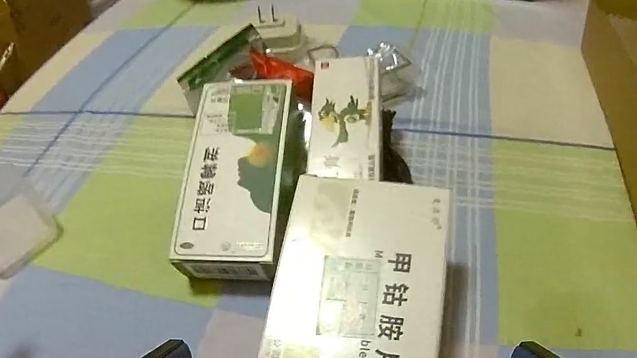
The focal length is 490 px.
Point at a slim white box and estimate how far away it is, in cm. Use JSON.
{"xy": [346, 120], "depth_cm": 26.5}
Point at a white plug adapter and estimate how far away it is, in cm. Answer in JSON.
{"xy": [278, 29], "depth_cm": 41.4}
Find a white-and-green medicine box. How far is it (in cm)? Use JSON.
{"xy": [353, 319], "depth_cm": 19.3}
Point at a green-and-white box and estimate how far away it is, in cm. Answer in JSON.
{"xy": [236, 182], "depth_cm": 24.9}
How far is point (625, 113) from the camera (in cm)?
30.2
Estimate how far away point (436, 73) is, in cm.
40.2
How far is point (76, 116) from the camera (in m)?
0.391
